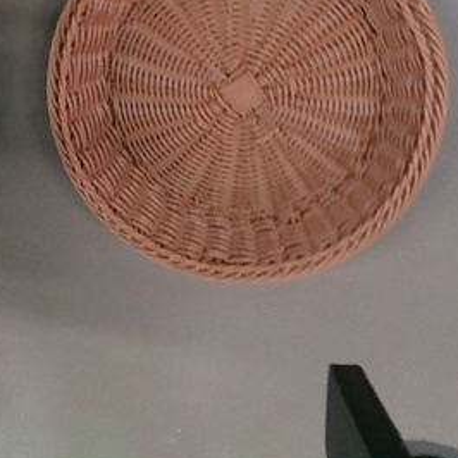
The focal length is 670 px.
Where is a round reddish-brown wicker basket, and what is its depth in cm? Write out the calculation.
Pixel: (247, 78)
Edges: (49, 88), (446, 88)
Size in pixels = 446 − 49 = 397 px
Real size ≈ 28.9 cm
Depth = focal length × real size / size in pixels = 670 × 28.9 / 397 = 48.8 cm
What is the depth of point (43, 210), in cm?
60.6
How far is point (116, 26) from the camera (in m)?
0.520
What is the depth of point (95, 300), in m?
0.630
